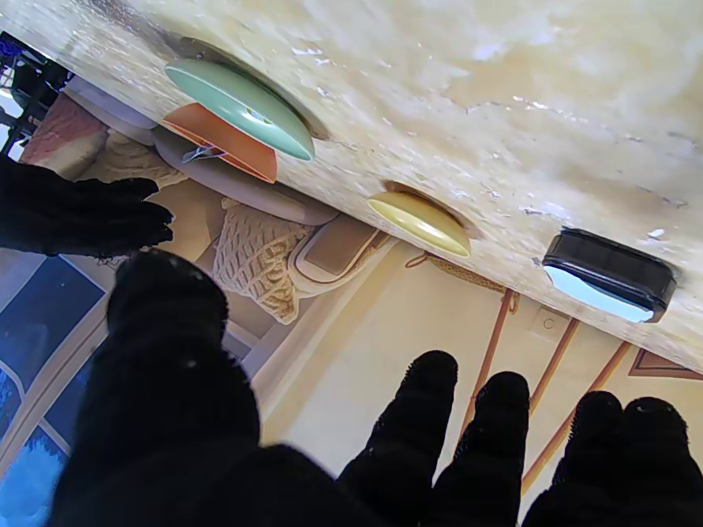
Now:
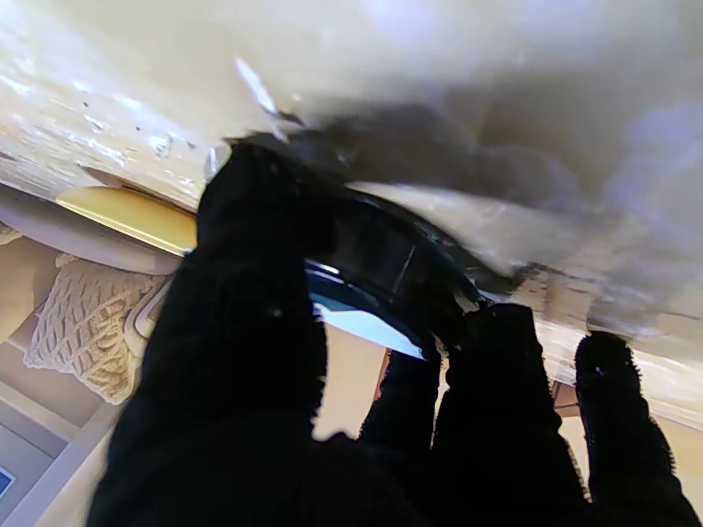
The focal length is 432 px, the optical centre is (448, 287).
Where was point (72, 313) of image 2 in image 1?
[243, 249]
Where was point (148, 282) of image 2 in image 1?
[301, 230]
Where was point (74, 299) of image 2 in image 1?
[243, 237]
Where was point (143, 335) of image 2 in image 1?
[304, 274]
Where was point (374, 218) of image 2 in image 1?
[649, 270]
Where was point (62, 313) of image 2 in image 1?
[235, 248]
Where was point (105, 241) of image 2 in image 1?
[261, 190]
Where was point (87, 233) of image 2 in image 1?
[246, 182]
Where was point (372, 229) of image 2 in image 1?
[648, 275]
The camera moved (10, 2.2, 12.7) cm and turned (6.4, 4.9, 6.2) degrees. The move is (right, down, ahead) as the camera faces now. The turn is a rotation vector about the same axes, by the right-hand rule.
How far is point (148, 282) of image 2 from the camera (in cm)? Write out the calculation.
Same point in image 1: (301, 230)
Lens distortion: small
Without the rotation = (301, 230) rotated by (-6.4, -4.9, -6.2) degrees = (257, 296)
Shift in x = 257 − 148 = 109 px
Pixels from centre = 257 − 448 = -191 px
Depth = (focal length × move right − pixels from centre × move ahead) / shift = (432 × 10 − (-191) × 12.7) / 109 = (4320 − (-2425.7)) / 109 = 6745.7 / 109 = 61.9 cm
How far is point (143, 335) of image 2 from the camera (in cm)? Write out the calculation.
Same point in image 1: (304, 274)
Lens distortion: small
Without the rotation = (304, 274) rotated by (-6.4, -4.9, -6.2) degrees = (263, 341)
Shift in x = 263 − 143 = 120 px
Pixels from centre = 263 − 448 = -185 px
Depth = (focal length × move right − pixels from centre × move ahead) / shift = (432 × 10 − (-185) × 12.7) / 120 = (4320 − (-2349.5)) / 120 = 6669.5 / 120 = 55.6 cm
